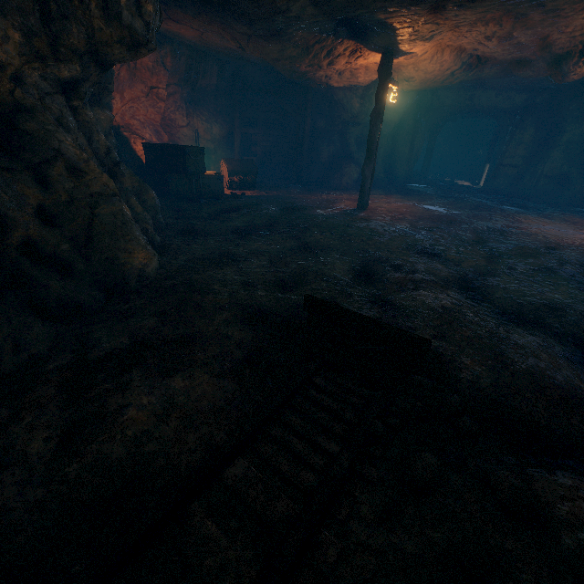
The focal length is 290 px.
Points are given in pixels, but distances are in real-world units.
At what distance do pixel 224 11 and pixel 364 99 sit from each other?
9.68 m

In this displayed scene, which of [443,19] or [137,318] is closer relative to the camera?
[137,318]

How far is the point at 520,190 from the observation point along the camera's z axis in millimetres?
16281

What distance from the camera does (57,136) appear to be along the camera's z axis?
4.27 metres

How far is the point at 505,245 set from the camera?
7613 mm

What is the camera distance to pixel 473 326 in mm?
3785

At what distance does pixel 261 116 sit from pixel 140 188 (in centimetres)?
1038

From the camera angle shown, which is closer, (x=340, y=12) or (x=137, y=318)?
(x=137, y=318)

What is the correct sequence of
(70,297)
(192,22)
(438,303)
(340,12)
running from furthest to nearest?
(192,22) > (340,12) > (438,303) > (70,297)

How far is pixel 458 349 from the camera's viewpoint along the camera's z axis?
3348 millimetres

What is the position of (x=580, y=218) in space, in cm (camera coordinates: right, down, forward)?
(1144, -291, 1157)

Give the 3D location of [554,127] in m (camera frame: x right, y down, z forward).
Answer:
(13.91, -8.73, 15.48)

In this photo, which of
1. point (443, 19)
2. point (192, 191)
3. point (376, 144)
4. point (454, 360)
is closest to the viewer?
point (454, 360)

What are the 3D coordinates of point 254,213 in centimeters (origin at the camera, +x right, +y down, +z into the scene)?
(-117, -243, 900)

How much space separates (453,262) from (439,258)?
11.4 inches

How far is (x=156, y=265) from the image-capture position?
4.80 m

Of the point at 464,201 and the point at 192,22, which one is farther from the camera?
the point at 464,201

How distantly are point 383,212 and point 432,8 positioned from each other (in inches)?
219

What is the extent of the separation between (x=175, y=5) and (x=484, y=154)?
85.1 ft

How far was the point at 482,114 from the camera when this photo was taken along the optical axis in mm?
20188

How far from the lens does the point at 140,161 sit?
1162 centimetres

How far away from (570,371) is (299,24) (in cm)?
901

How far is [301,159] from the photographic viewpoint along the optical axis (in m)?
15.2
